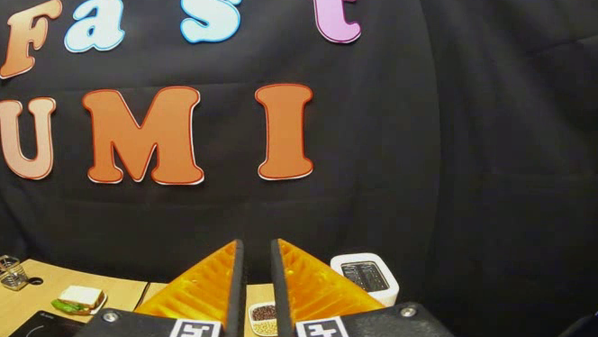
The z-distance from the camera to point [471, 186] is 78.5 centimetres.
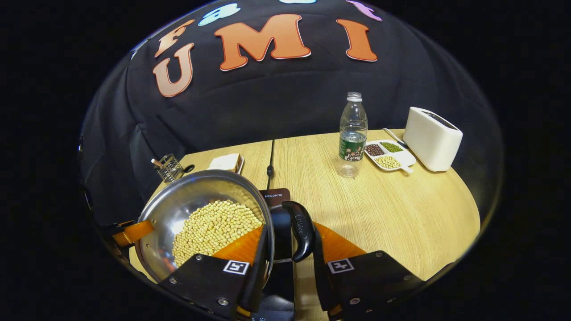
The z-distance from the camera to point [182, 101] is 44.3 centimetres.
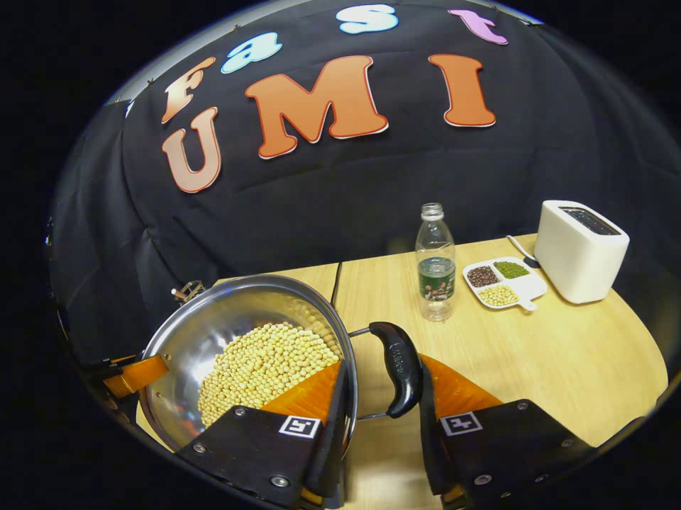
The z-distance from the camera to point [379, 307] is 42.5 centimetres.
